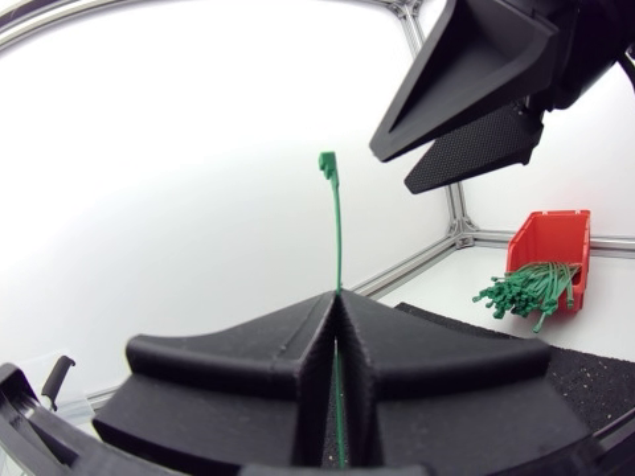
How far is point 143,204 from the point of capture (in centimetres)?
46.5

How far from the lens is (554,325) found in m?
0.352

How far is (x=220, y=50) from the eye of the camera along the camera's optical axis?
49.4cm

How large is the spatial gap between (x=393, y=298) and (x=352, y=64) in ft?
1.865

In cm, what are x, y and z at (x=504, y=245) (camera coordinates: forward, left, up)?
(69.5, -50.1, -2.8)

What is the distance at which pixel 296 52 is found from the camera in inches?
22.56

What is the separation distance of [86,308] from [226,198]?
13.77 inches

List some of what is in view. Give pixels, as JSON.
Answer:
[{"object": "green cable tie", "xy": [339, 236]}]

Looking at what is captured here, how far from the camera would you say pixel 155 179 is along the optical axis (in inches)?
18.56

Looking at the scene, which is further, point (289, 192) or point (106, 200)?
point (289, 192)

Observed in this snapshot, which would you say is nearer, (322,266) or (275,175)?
(275,175)

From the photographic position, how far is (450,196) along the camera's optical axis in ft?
2.677

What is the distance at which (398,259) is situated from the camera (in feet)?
2.475

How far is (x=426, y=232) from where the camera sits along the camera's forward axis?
0.800 meters

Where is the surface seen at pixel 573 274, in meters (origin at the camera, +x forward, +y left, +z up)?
(0.351, -0.409, -0.069)

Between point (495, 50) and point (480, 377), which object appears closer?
point (480, 377)

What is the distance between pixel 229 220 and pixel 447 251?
1.937 feet

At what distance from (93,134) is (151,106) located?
0.403 feet
